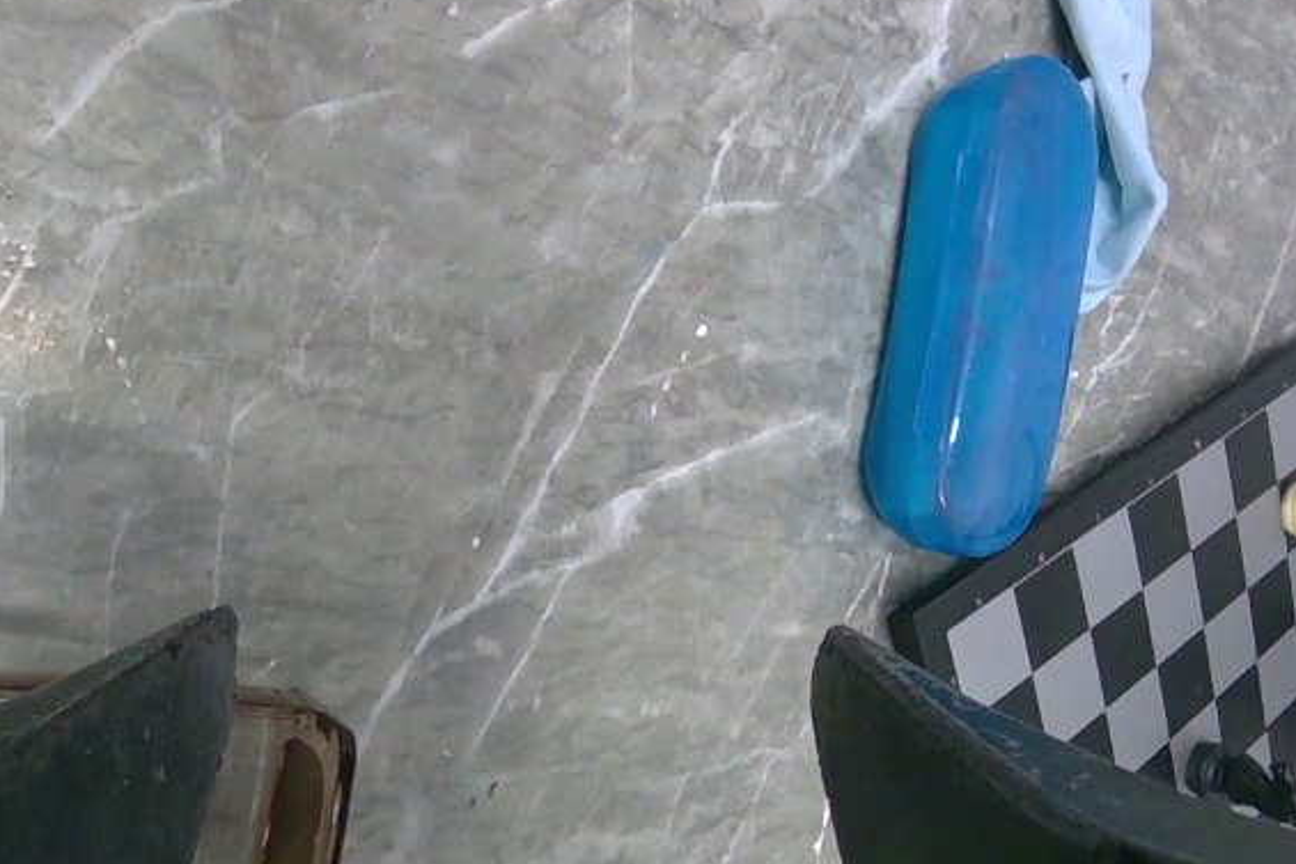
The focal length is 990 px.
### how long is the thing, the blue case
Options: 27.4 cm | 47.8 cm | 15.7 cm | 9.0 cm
15.7 cm

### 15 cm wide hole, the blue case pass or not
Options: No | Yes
Yes

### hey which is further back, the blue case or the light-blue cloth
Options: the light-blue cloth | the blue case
the light-blue cloth

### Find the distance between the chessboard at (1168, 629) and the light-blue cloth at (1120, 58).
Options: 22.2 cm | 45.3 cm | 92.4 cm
22.2 cm

